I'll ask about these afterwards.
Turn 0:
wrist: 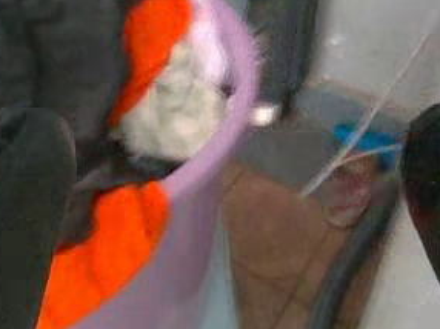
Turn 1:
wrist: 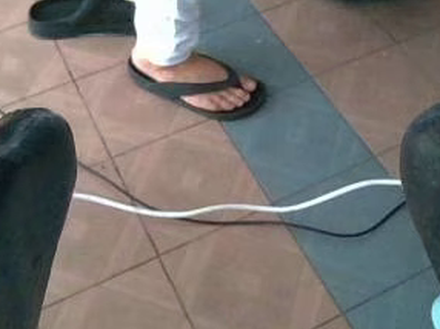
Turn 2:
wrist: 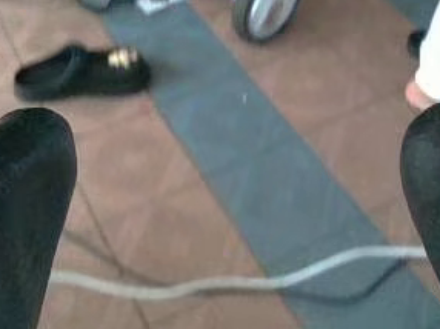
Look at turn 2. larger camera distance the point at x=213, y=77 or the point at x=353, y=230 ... The point at x=213, y=77.
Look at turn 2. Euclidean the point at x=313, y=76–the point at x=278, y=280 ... 16.1 inches.
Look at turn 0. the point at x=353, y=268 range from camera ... 38.3 inches.
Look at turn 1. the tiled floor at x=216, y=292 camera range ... 35.0 inches.
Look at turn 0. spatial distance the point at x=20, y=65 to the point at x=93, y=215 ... 4.3 inches.
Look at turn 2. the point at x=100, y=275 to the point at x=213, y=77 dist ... 16.8 inches.
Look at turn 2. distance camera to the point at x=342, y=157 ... 41.3 inches.
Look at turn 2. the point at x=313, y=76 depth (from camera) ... 45.5 inches.
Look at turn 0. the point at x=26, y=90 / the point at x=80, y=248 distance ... 4.2 inches.
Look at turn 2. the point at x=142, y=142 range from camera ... 42.6 inches.
